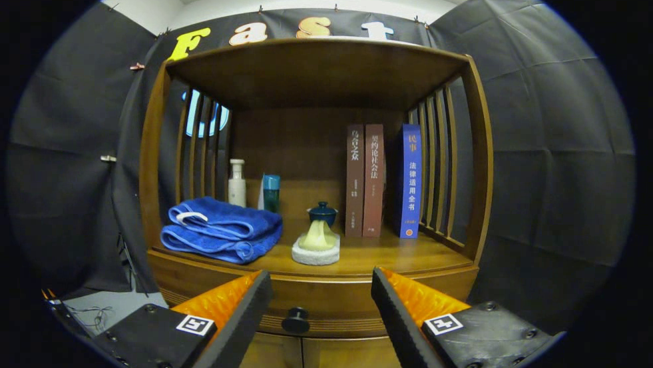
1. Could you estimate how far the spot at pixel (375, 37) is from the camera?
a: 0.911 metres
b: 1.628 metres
a: 0.911 metres
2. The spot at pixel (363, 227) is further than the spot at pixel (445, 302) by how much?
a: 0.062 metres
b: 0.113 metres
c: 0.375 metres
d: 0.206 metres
c: 0.375 metres
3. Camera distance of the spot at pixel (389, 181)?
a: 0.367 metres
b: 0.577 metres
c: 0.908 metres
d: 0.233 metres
b: 0.577 metres
